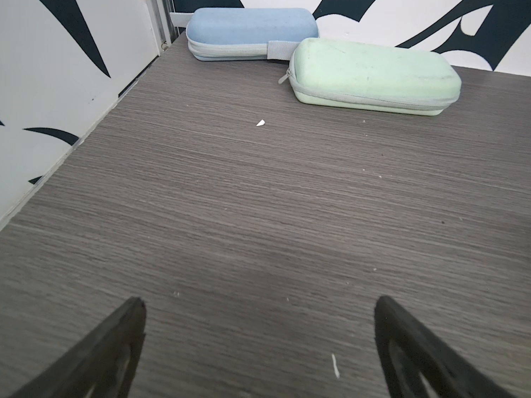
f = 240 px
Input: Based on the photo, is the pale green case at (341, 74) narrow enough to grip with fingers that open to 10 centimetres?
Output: Yes.
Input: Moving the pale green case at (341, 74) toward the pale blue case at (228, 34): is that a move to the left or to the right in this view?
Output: left
